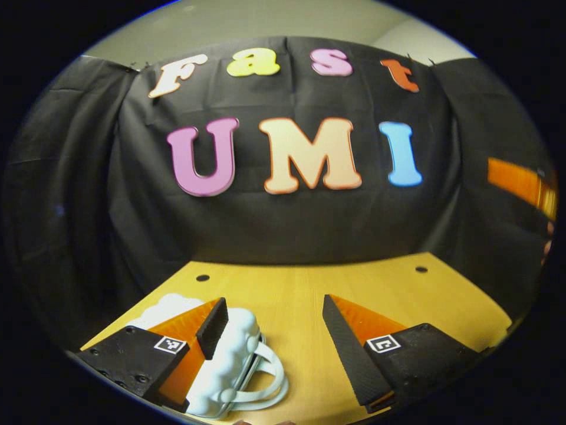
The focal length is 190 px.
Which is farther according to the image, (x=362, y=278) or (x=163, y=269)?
(x=163, y=269)

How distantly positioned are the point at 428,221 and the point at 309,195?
0.59 m

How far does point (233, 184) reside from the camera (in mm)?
665

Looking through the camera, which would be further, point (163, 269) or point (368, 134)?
point (163, 269)

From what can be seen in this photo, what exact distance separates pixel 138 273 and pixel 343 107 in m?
1.28

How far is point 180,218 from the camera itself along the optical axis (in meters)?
0.71

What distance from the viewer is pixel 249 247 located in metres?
0.74

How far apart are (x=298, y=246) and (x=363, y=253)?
28.8 centimetres

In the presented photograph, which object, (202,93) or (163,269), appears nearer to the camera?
(202,93)

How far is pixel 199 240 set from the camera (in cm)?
74.1

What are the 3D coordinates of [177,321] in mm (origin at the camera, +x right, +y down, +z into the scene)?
(-65, 77, 86)

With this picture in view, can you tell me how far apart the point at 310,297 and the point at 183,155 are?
733 mm

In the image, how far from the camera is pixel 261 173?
65.4 cm

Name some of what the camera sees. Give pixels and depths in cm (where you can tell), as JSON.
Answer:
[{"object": "small white suitcase", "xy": [229, 359]}, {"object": "black cloth wall", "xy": [265, 224], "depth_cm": 71.2}, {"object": "wooden worktop", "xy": [306, 295], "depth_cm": 54.1}]

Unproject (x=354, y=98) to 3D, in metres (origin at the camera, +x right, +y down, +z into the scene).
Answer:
(0.285, -0.508, 0.574)

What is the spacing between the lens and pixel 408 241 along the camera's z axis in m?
0.71

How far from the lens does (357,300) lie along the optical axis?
1.600 ft

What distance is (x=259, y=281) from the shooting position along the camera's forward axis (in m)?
0.64
